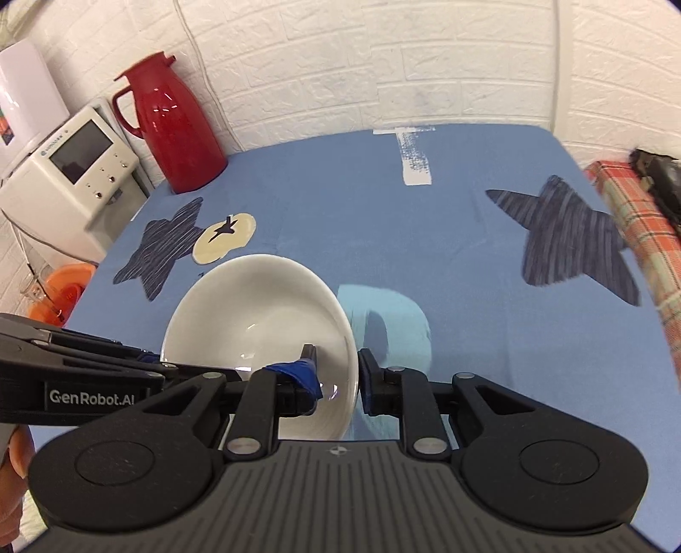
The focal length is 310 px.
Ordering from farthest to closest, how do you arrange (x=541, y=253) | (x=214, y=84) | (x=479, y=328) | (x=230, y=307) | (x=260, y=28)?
1. (x=214, y=84)
2. (x=260, y=28)
3. (x=541, y=253)
4. (x=479, y=328)
5. (x=230, y=307)

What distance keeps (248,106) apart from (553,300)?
2.019 ft

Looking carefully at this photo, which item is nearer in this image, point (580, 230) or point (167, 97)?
point (580, 230)

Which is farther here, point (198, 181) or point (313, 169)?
point (198, 181)

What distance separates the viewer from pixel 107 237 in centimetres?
62.1

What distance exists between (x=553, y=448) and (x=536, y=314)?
0.253 m

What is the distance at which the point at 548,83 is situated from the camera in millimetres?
413

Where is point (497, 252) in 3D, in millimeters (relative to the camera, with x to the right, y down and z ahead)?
(171, -25, 313)

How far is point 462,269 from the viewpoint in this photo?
0.312 m

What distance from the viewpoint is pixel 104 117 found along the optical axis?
0.544 metres

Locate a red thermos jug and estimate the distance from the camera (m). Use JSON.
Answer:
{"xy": [175, 127], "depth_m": 0.493}

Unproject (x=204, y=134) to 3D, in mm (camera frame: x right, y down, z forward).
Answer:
(-265, -278, 539)

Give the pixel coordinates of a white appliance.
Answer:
[67,178]

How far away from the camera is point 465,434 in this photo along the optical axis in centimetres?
7.1

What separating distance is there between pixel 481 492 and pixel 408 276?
28.8 centimetres

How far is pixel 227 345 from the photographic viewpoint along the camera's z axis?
15.6 cm

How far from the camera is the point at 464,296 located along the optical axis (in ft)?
0.956

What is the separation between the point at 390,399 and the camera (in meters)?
0.093

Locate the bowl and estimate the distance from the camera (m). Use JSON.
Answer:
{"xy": [251, 315], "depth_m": 0.159}
